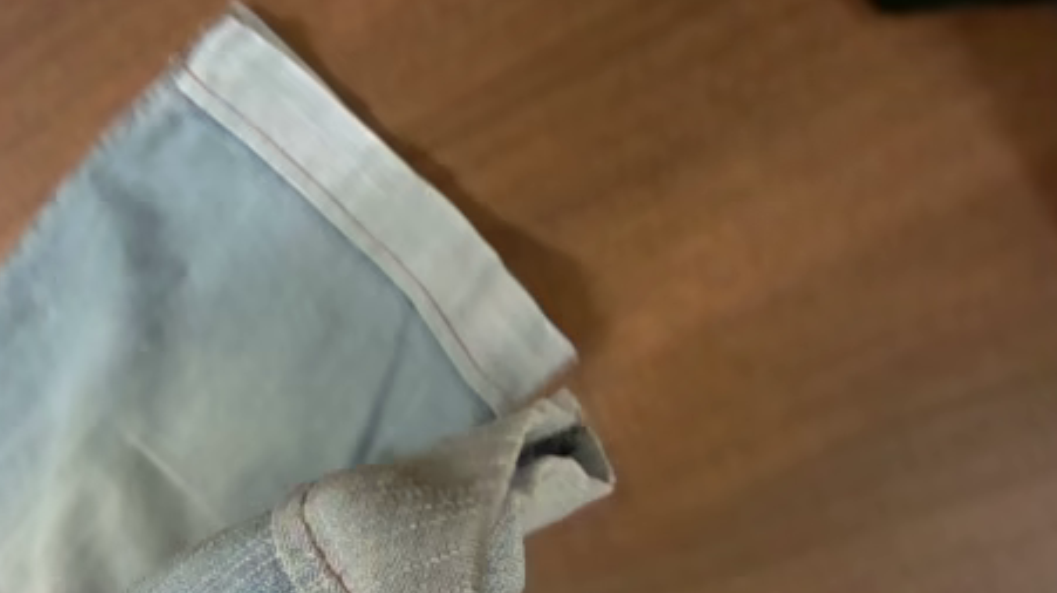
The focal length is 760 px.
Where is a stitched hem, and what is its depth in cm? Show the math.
Pixel: (240, 78)
Edge pixels: (347, 237), (413, 173)
Size in the image = sqrt((413 - 347)^2 + (237 - 173)^2) = 92 px
True size ≈ 3.3 cm
Distance from the camera = focal length * true size / size in the image = 760 * 3.3 / 92 = 27.3 cm
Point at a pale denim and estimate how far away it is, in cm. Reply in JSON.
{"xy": [251, 319], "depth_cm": 29.4}
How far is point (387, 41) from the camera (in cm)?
27.6
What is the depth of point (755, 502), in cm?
24.2
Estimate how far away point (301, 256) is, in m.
0.287
